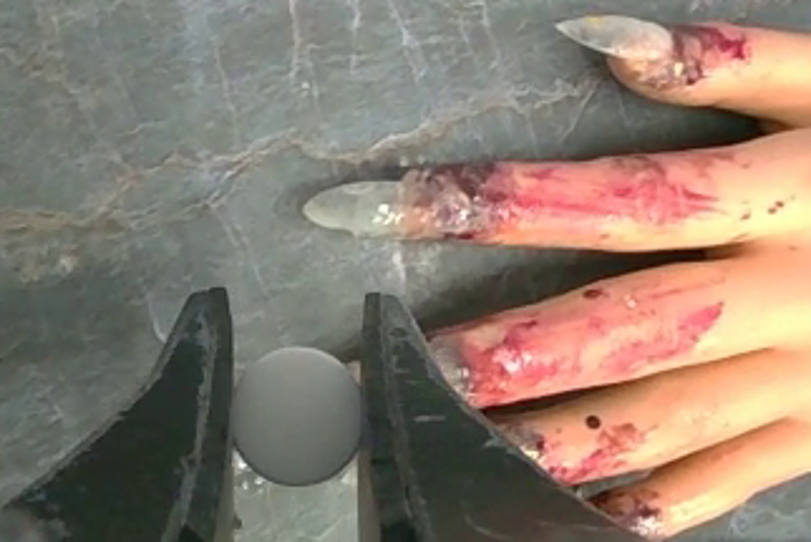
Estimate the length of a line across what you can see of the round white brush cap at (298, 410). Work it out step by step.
True span ≈ 1.5 cm
Edge pixels: (298, 346), (298, 485)
Span in the image = 485 - 346 = 139 px
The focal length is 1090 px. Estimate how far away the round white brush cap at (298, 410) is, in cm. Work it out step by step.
Distance from the camera = focal length * true span / span in the image = 1090 * 1.5 / 139 = 11.8 cm
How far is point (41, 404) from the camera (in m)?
0.158
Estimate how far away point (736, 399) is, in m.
0.197
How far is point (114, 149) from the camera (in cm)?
16.4
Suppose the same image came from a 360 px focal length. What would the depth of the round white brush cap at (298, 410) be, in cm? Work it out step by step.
Distance from the camera = focal length * true span / span in the image = 360 * 1.5 / 139 = 3.9 cm
